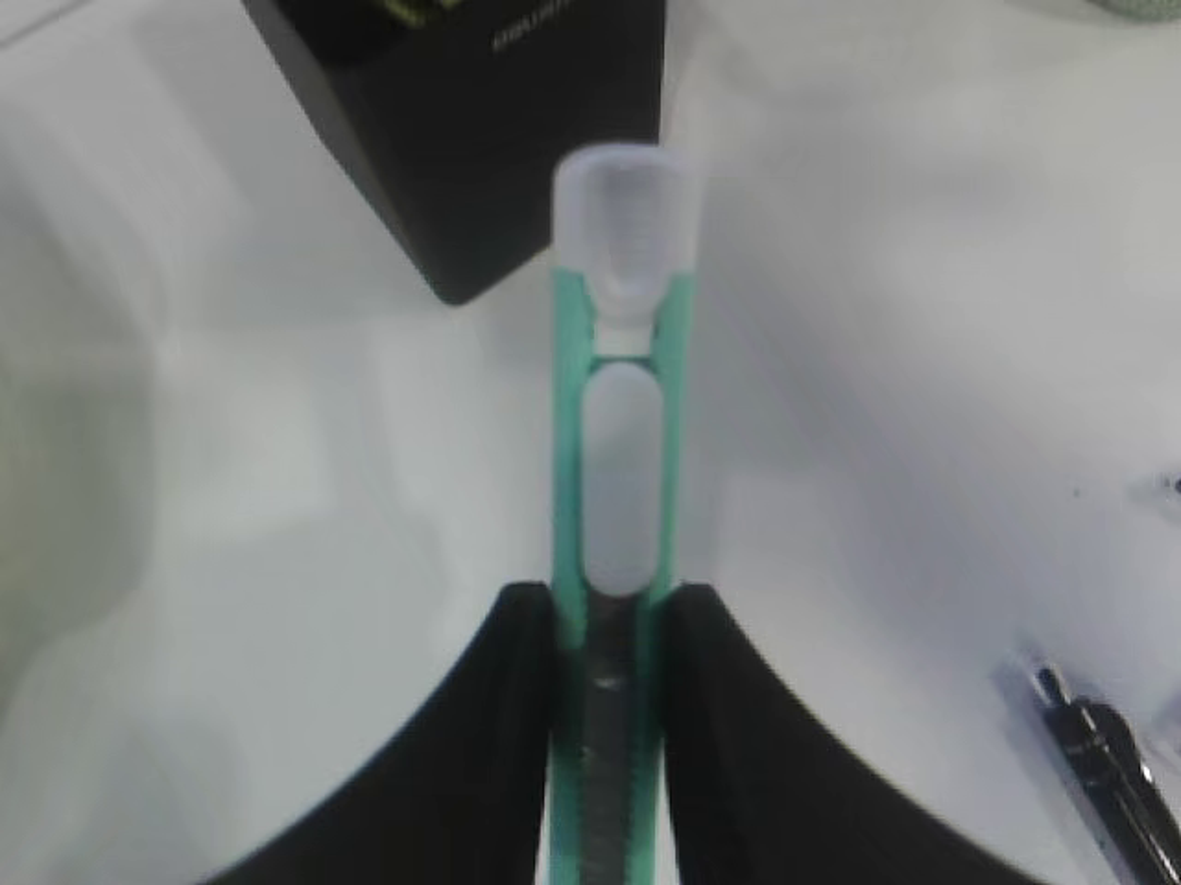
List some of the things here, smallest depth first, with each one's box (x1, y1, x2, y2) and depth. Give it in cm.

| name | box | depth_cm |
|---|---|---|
| black box | [244, 0, 666, 304] | 18.6 |
| black pen | [1033, 666, 1181, 885] | 20.8 |

